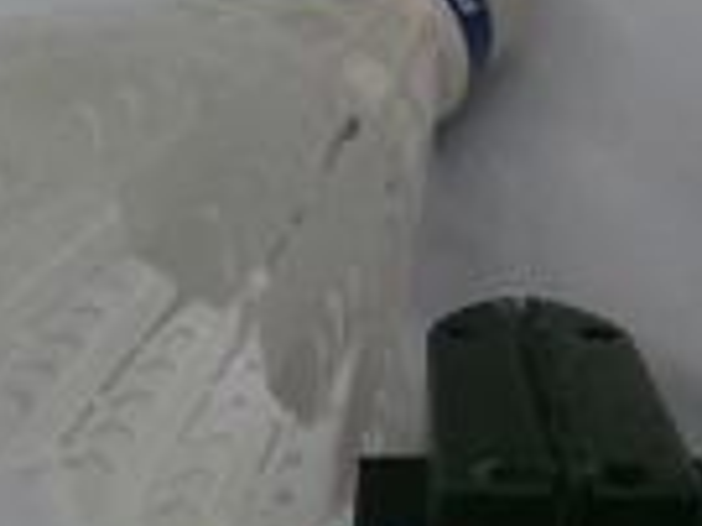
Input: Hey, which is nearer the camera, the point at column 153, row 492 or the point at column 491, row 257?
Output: The point at column 153, row 492.
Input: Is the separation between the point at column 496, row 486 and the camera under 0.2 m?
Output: Yes.
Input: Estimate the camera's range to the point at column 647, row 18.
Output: 0.138 m.
